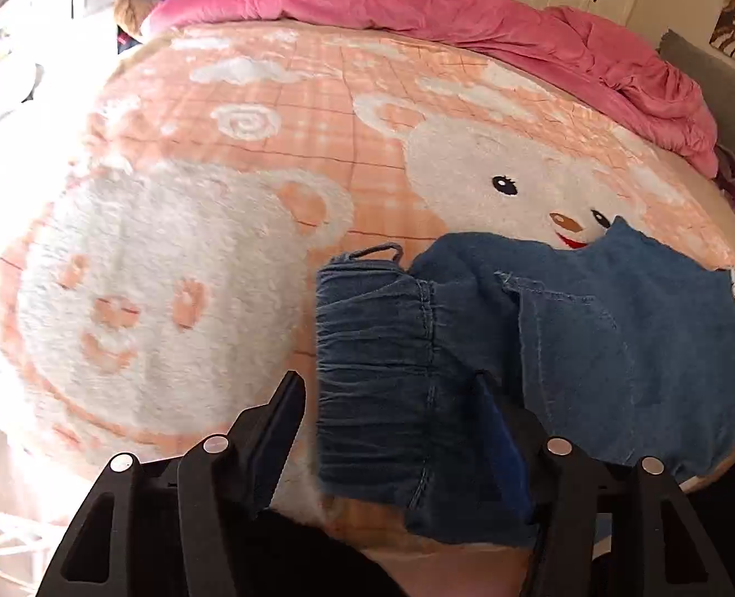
**Question:** Is it the spot at [495, 354] or the spot at [267, 346] that's farther from the camera? Answer in a sentence.
**Answer:** Depth comparison of the spot at [495, 354] and the spot at [267, 346]: the farther is the spot at [267, 346].

**Question:** Work out how far the spot at [543, 162] is from the camera's viewpoint. Give it in cm. Answer in a sentence.
**Answer:** From where the picture was taken, the spot at [543, 162] is about 32.1 cm away.

**Question:** At what distance from the camera does the spot at [100, 220] appear? Give it in cm. Answer in a sentence.
**Answer:** The distance from the camera to the spot at [100, 220] is 17.0 cm.

**Question:** The spot at [140, 358] is how far from the spot at [100, 220]? Give it in cm. Answer in a sentence.
**Answer:** The distance separating the spot at [100, 220] and the spot at [140, 358] is roughly 10.9 cm.

**Question:** For this image, determine the depth of the spot at [425, 569]. Give it in cm. Answer in a sentence.
**Answer:** Along the camera's viewing axis, the spot at [425, 569] is 12.1 cm out.

**Question:** Which is farther from the spot the photo was taken from, the spot at [169, 179] or the spot at [140, 358]? Answer in a sentence.
**Answer:** For the spot at [169, 179] versus the spot at [140, 358], the deeper object is the spot at [169, 179].

**Question:** Can you estimate how far the spot at [267, 346] is from the spot at [169, 179]? Give it in cm. Answer in a sentence.
**Answer:** The direct distance between the spot at [169, 179] and the spot at [267, 346] works out to 15.0 cm.

